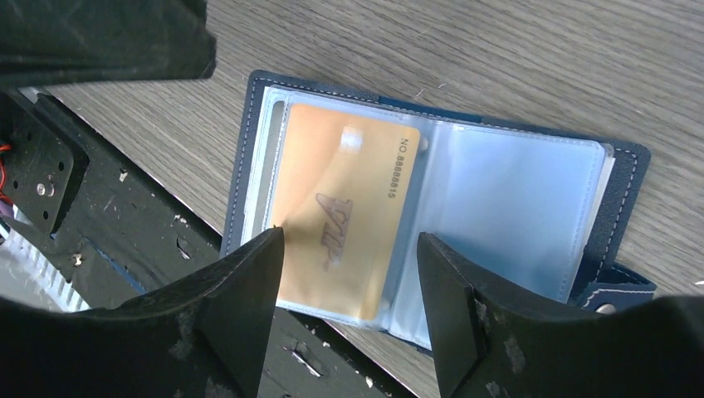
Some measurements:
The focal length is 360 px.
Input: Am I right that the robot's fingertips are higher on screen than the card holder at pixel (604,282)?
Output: yes
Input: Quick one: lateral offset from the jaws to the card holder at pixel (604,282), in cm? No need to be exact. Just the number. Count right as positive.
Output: 9
